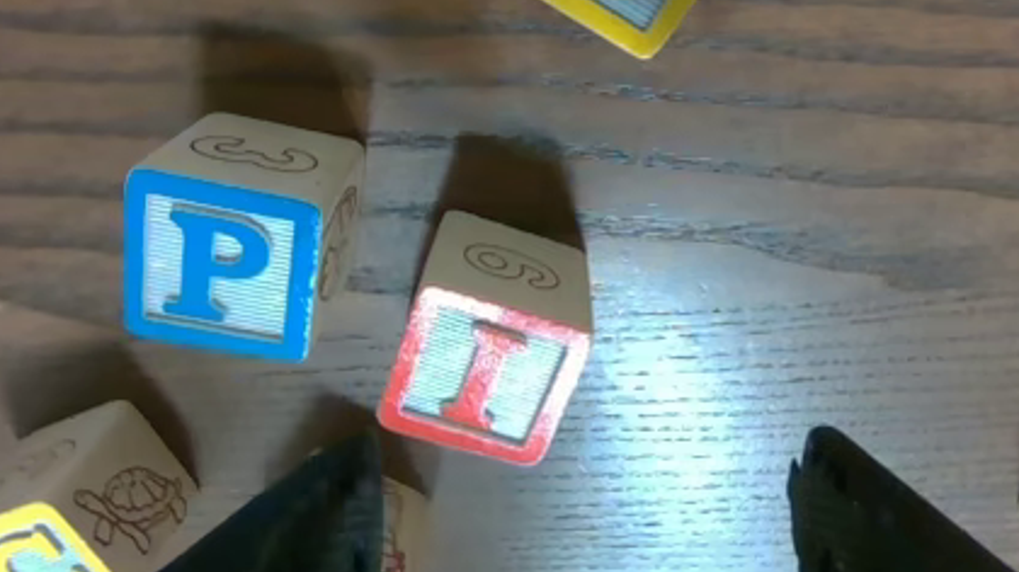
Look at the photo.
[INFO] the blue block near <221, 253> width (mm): 30
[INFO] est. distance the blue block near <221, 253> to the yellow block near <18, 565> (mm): 81
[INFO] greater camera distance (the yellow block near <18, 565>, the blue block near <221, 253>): yellow block
